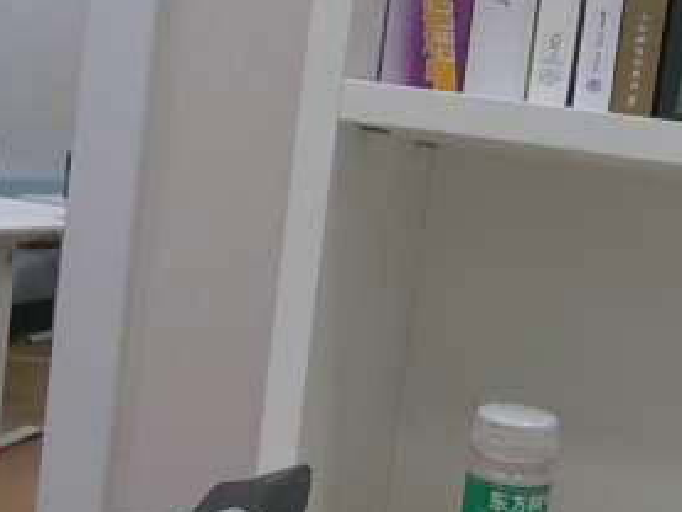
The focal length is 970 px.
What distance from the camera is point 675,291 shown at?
617 millimetres

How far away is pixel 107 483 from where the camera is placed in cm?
73.7

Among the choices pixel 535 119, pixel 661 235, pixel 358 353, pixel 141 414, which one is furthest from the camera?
pixel 141 414

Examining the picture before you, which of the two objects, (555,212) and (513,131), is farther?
(555,212)

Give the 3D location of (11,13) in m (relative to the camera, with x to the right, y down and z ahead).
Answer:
(-1.578, -1.180, 4.980)

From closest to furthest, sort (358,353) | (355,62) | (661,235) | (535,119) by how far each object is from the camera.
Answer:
(535,119)
(355,62)
(358,353)
(661,235)

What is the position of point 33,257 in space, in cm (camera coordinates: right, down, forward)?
(-133.7, 0.4, 451.3)

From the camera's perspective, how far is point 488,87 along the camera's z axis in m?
0.463

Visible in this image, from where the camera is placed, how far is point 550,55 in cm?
44.9

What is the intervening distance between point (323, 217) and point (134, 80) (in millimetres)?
328

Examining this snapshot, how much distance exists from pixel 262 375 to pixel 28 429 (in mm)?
2821

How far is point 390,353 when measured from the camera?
61.3cm

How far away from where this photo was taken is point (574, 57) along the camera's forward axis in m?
0.448

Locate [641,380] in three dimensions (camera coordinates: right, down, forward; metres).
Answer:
(0.200, 0.083, 0.626)

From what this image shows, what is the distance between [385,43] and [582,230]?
22.3 centimetres

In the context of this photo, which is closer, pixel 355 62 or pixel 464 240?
pixel 355 62

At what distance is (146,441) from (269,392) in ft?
1.068

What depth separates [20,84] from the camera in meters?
5.062

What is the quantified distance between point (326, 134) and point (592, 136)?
0.376 feet

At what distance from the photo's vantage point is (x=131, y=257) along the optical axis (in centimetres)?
72.1

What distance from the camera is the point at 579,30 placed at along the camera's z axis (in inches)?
17.57

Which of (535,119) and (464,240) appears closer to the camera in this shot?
(535,119)

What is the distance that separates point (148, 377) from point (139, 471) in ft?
0.231
